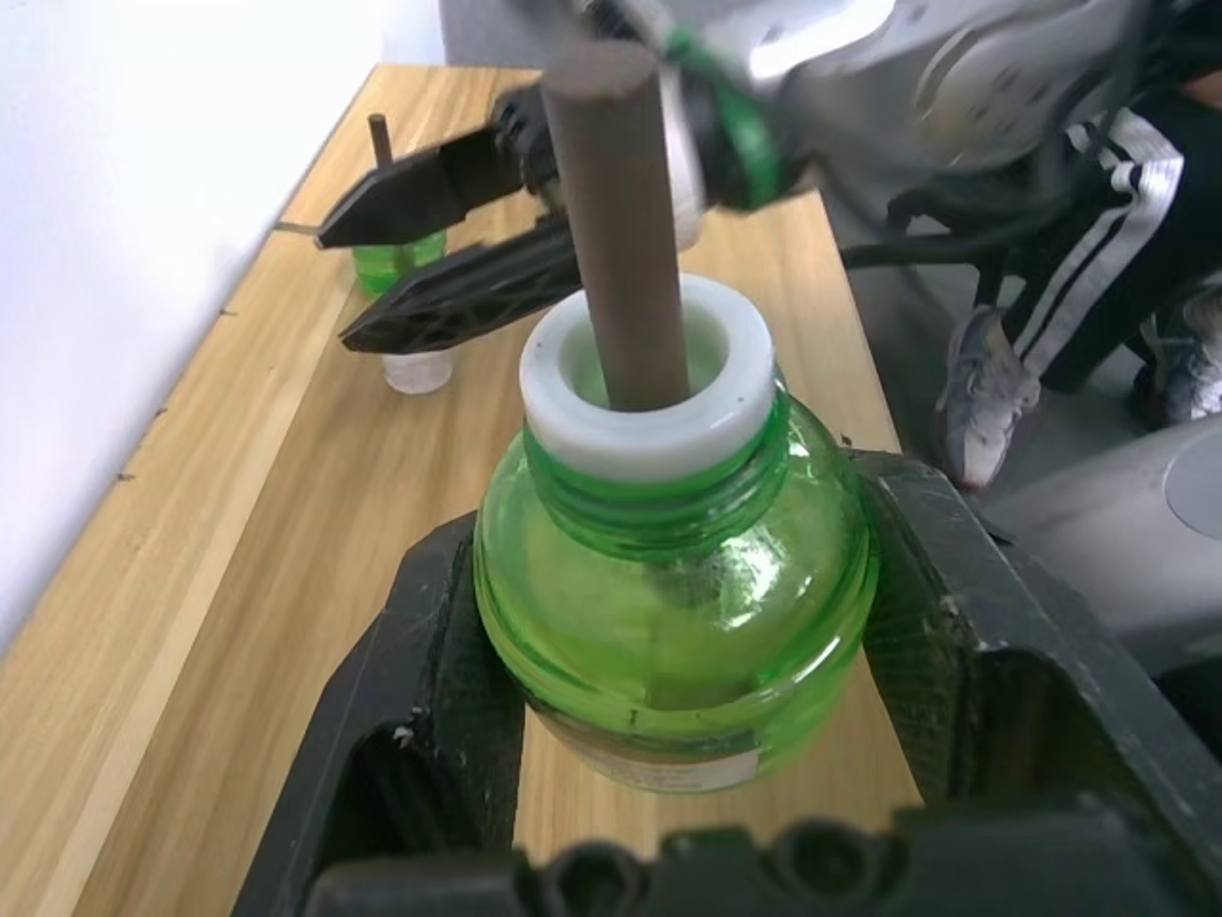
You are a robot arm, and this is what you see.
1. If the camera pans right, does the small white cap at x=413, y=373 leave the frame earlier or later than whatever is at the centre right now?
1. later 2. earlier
2
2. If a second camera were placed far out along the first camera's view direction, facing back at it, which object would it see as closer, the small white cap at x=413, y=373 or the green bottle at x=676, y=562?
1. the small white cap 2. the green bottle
1
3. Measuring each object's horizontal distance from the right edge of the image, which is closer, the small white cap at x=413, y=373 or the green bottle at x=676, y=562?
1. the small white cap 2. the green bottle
2
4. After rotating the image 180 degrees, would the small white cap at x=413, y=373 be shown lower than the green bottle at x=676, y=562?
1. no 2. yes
2
